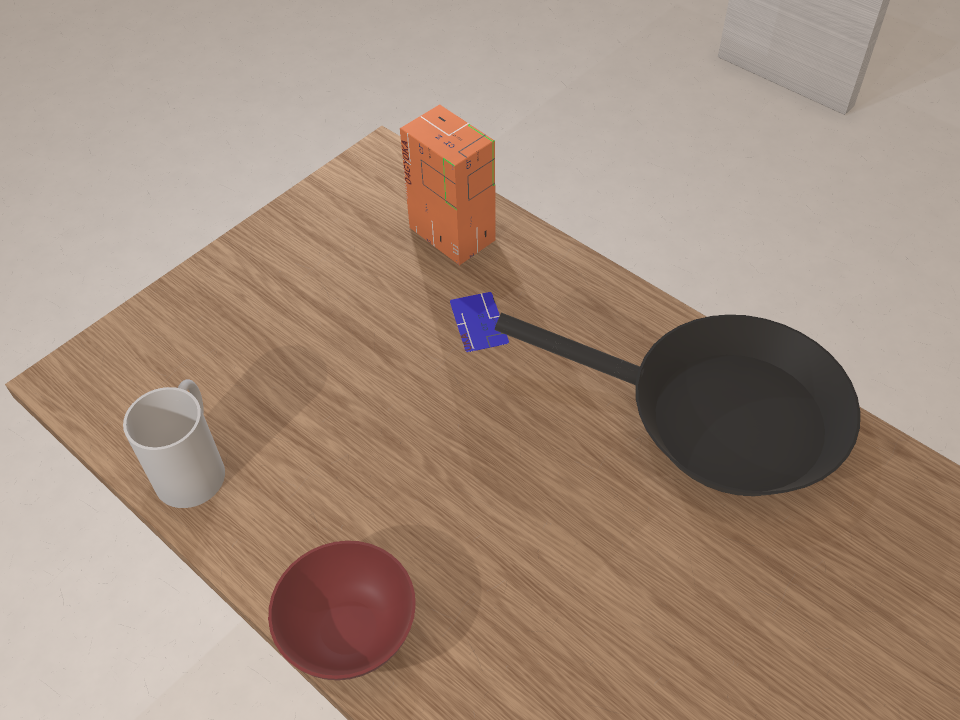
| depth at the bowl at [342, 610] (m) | 0.99 |
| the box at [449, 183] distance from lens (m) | 1.18 |
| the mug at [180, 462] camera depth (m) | 1.00 |
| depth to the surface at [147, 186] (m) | 2.52 |
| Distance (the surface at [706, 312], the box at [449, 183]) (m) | 1.18 |
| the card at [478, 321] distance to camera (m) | 1.22 |
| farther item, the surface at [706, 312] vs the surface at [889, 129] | surface at [889, 129] |
